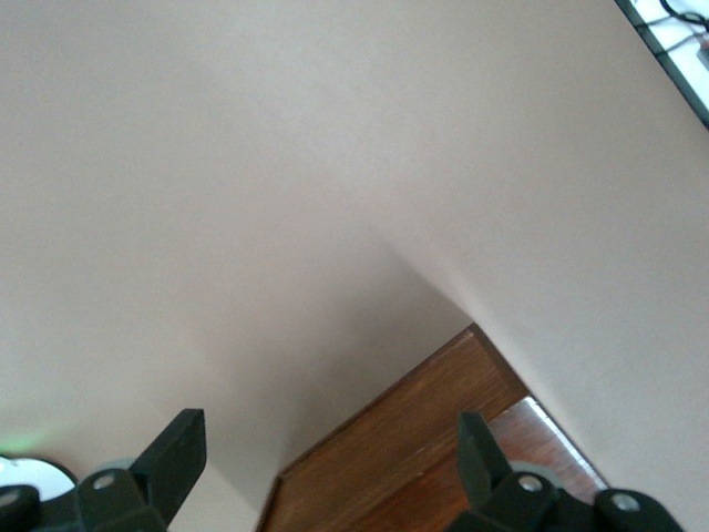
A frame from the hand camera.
the box located at (420, 444) depth estimate:
15.5 inches.
lens-to-spot at (355, 145) distance:
20.7 inches.
the spot at (54, 151) observed depth:
21.4 inches.
depth at the spot at (386, 207):
21.0 inches.
